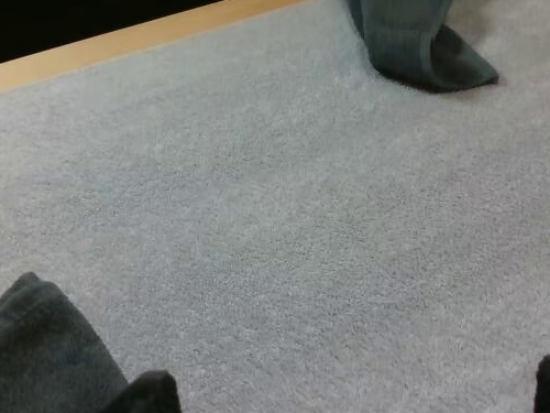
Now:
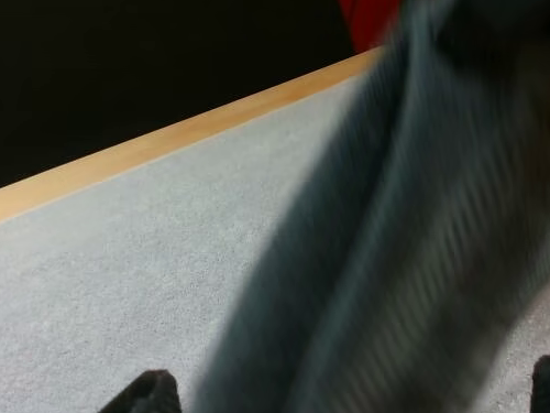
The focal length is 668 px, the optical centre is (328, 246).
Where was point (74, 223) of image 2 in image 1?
[192, 61]
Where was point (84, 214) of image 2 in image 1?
[202, 54]
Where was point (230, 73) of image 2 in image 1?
out of view
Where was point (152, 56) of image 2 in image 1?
out of view
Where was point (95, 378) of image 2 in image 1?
[200, 196]
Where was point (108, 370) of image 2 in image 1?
[213, 191]
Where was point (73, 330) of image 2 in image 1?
[183, 154]
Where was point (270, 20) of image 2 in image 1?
out of view
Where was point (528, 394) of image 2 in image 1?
out of view
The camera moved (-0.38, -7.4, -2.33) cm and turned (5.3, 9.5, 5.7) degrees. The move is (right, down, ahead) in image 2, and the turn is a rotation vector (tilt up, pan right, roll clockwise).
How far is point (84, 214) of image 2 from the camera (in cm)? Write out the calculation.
Same point in image 1: (202, 54)
Lens distortion: small
With the camera's turn undone = (202, 54) rotated by (-5.3, -9.5, -5.7) degrees = (70, 131)
Parallax in y = 131 - 214 = -83 px
Pixels from centre = 131 - 246 = -115 px
Depth = (focal length * move down - pixels from centre * move ahead) / parallax = (668 * (-7.4) - (-115) * (-2.33)) / (-83) = (-4943.2 - 267.95) / (-83) = -5211.15 / (-83) = 62.8 cm
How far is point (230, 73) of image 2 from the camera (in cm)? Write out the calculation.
Same point in image 1: out of view, so can't triangulate
Depth ≈ 101.1 cm
